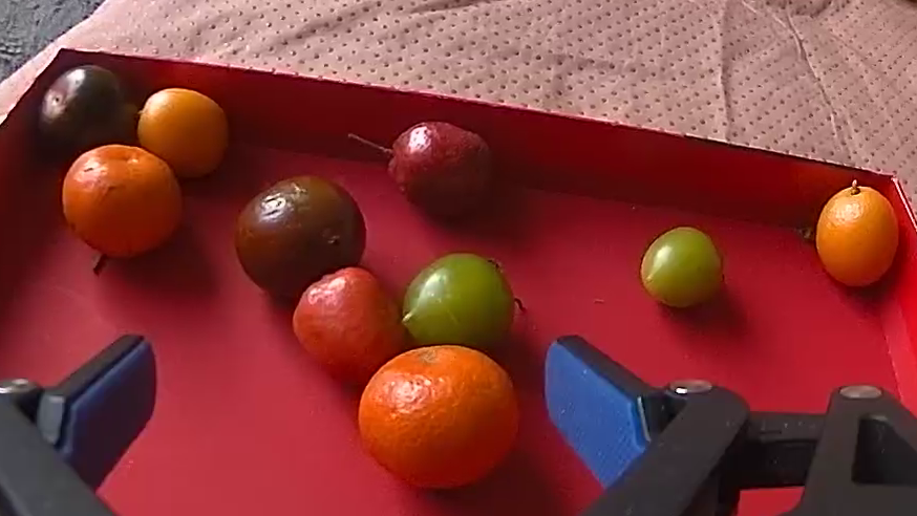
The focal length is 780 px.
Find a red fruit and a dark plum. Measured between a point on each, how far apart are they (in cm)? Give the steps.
Red fruit: at (347, 322), depth: about 21.3 cm
Dark plum: at (300, 235), depth: about 23.0 cm
Difference in the image plane: about 2.7 cm
Depth difference = 23.0 - 21.3 = 1.7 cm
Distance = sqrt(difference in the image plane^2 + depth difference^2) = sqrt(2.7^2 + 1.7^2) = 3.2 cm
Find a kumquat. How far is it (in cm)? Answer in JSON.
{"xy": [856, 235], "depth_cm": 24.1}
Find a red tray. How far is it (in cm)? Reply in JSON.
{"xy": [235, 464], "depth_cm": 20.6}
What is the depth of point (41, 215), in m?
0.265
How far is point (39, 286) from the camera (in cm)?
24.5
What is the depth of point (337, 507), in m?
0.198
